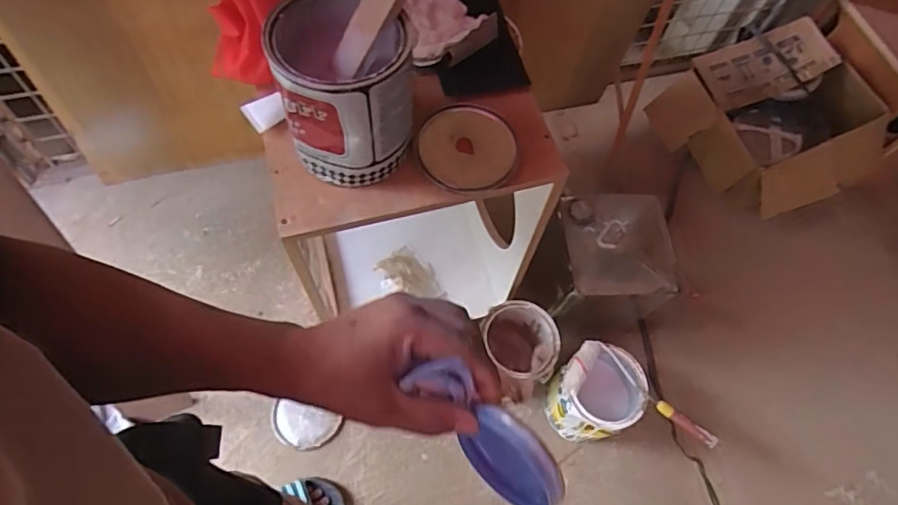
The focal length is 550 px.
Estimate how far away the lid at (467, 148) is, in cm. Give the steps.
Edge pixels: (416, 148), (518, 148)
True span ≈ 14.8 cm
Span in pixels = 518 − 416 = 102 px
Depth = focal length × true span ÷ span in pixels = 550 × 14.8 ÷ 102 = 79.8 cm
